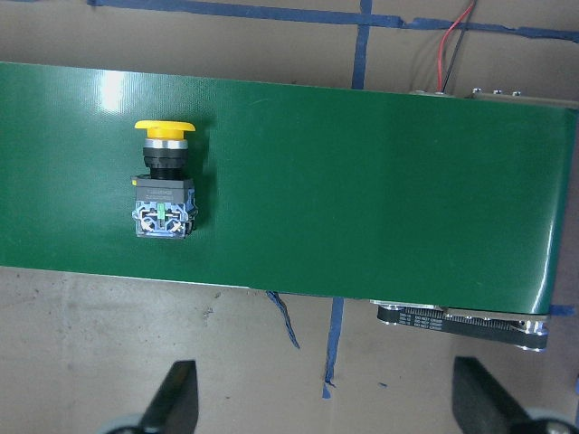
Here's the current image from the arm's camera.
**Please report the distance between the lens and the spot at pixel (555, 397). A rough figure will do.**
Close to 15in.

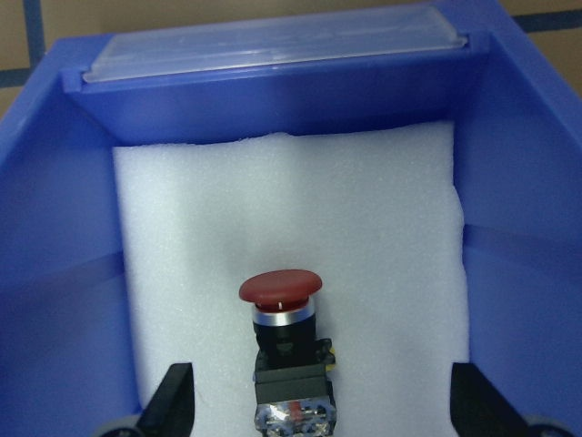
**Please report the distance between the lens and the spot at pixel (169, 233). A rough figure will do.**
Close to 8in.

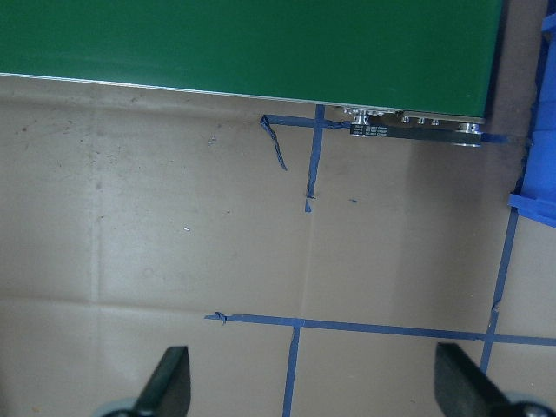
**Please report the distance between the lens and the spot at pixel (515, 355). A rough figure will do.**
Close to 20in.

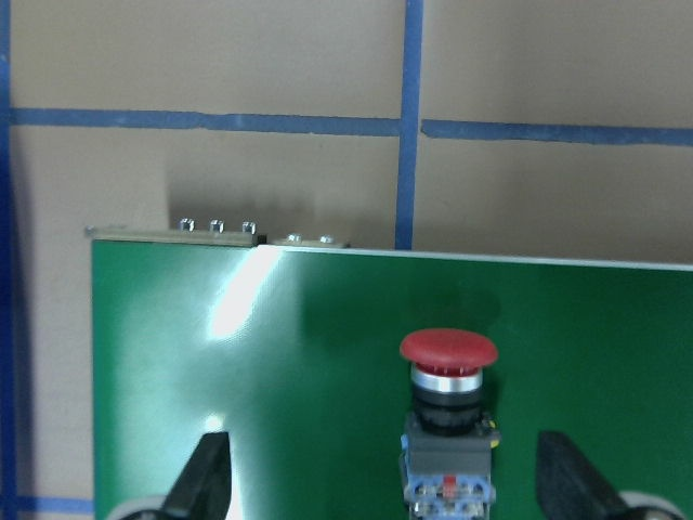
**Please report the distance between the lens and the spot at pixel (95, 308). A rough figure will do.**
Close to 9in.

